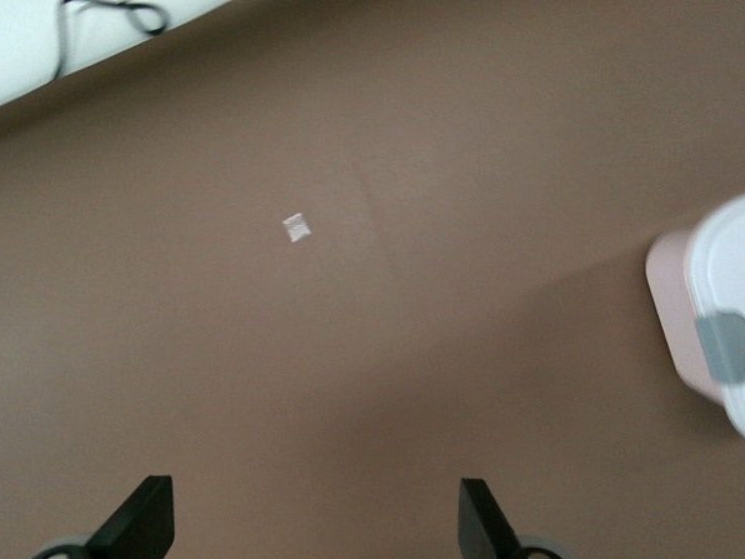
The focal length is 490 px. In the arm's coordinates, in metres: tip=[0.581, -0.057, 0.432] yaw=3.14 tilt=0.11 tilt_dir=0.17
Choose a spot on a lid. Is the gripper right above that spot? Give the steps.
Lid: pixel (715, 250)
Spot straight below the gripper: (378, 319)
Error right in the picture ≈ 0.302 m
Error up in the picture ≈ 0.074 m
Picture right, in the arm's axes = (cos(yaw), sin(yaw)) = (cos(3.14), sin(3.14)) = (-1.000, 0.002)
Picture up, in the arm's axes = (-sin(yaw), cos(yaw)) = (-0.002, -1.000)
Move = error right × picture right + error up × picture up = 0.302 × (-1.000, 0.002) + 0.074 × (-0.002, -1.000) = (-0.302, -0.073) m
Target = tip + move = (0.581, -0.057) + (-0.302, -0.073) = (0.279, -0.130) m
Length of the move = √((-0.302)² + (-0.073)²) = 0.311 m
Lined up (within 0.02 m)? 0.311 ≥ 0.02, so no
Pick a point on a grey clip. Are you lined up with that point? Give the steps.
Grey clip: pixel (721, 332)
Spot straight below the gripper: (378, 319)
Error right in the picture ≈ 0.308 m
Error up in the picture ≈ 0.003 m
Picture right, in the arm's axes = (cos(yaw), sin(yaw)) = (cos(3.14), sin(3.14)) = (-1.000, 0.002)
Picture up, in the arm's axes = (-sin(yaw), cos(yaw)) = (-0.002, -1.000)
Move = error right × picture right + error up × picture up = 0.308 × (-1.000, 0.002) + 0.003 × (-0.002, -1.000) = (-0.308, -0.002) m
Target = tip + move = (0.581, -0.057) + (-0.308, -0.002) = (0.273, -0.059) m
Length of the move = √((-0.308)² + (-0.002)²) = 0.308 m
Lined up (within 0.02 m)? 0.308 ≥ 0.02, so no
